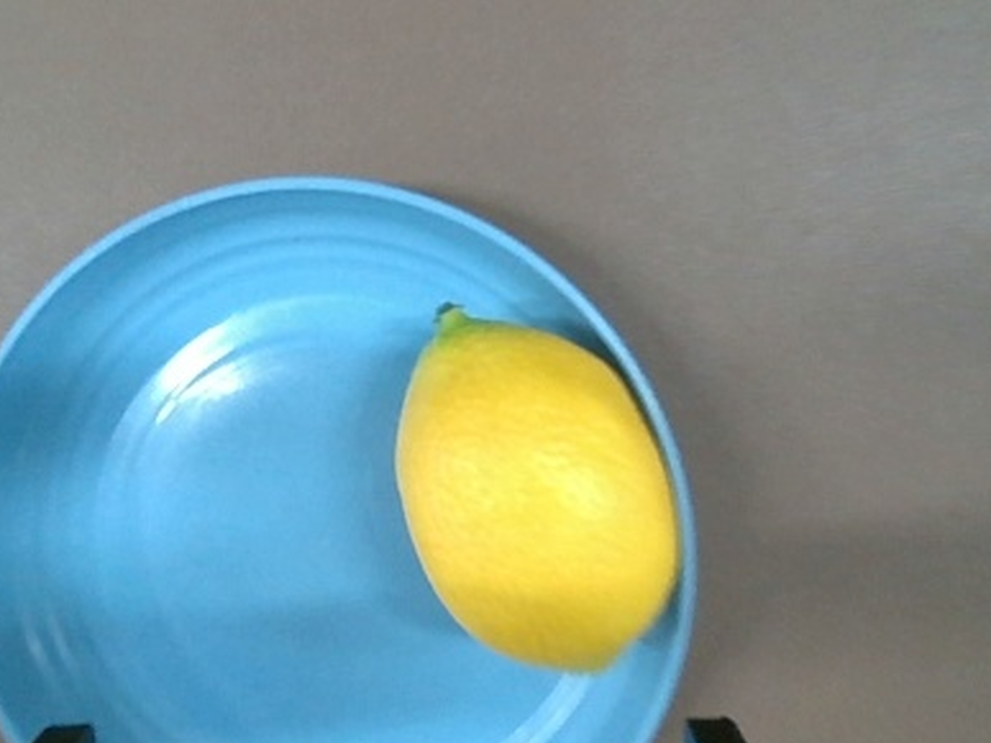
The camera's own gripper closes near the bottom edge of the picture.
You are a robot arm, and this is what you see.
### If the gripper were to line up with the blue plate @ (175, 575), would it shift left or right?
Left.

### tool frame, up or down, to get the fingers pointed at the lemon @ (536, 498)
The gripper should go up.

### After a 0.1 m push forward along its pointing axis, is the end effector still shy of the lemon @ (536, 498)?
No.

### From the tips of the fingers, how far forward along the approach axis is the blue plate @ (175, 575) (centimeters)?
10.3 cm or so.

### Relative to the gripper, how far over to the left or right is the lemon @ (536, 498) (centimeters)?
Should be 2.7 cm to the right.

